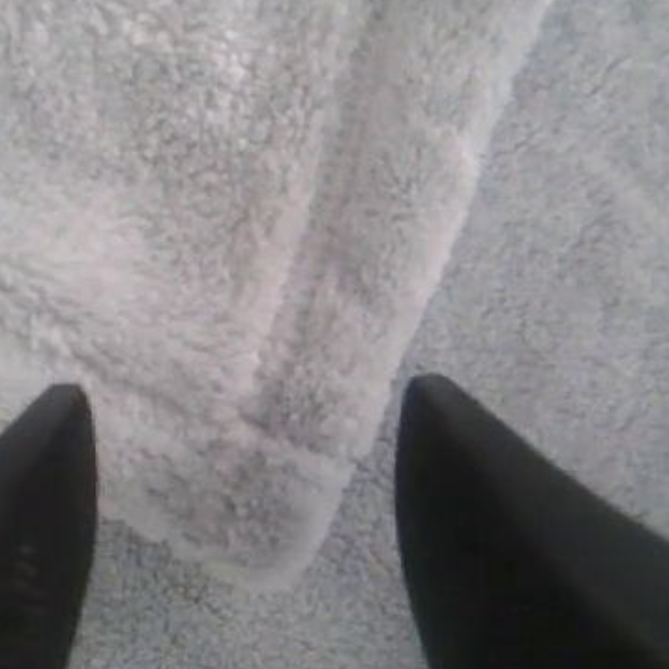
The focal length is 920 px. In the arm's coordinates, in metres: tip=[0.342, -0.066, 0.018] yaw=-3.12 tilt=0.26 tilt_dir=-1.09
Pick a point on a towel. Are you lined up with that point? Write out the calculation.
Towel: at (122, 117)
Going straight down, the gripper lands at: (275, 425)
Offset right in the picture ≈ -0.025 m
Offset up in the picture ≈ 0.049 m
Picture right, in the arm's axes = (cos(yaw), sin(yaw)) = (cos(-3.12), sin(-3.12)) = (-1.000, -0.022)
Picture up, in the arm's axes = (-sin(yaw), cos(yaw)) = (0.022, -1.000)
Move = offset right × picture right + offset up × picture up = -0.025 × (-1.000, -0.022) + 0.049 × (0.022, -1.000) = (0.026, -0.048) m
Target = tip + move = (0.342, -0.066) + (0.026, -0.048) = (0.368, -0.114) m
Distance to move = √(0.026² + (-0.048)²) = 0.055 m
Lined up (within 0.02 m)? 0.055 ≥ 0.02, so no
